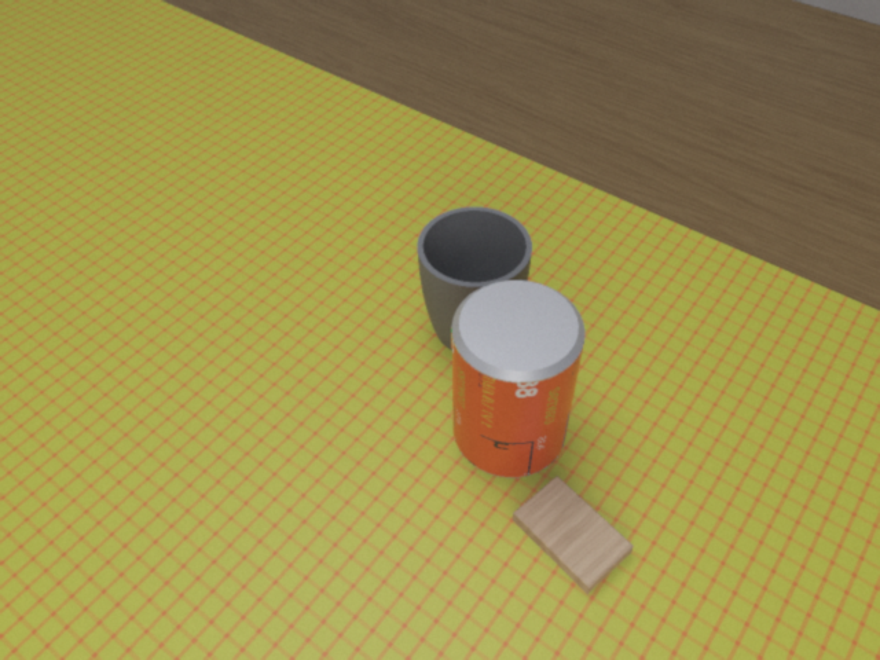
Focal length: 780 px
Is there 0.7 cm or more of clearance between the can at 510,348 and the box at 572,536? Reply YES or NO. YES
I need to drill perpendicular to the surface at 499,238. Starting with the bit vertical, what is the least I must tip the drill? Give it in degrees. 88
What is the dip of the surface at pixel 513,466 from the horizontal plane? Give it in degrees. 90
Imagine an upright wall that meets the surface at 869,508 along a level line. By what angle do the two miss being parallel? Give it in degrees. 90
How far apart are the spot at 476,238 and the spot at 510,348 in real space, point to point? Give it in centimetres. 15.4
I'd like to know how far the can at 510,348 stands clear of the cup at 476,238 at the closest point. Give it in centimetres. 2.0
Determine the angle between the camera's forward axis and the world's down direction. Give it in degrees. 40
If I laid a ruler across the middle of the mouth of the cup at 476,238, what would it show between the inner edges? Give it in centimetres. 6.8
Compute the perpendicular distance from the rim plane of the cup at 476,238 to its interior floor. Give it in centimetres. 7.6
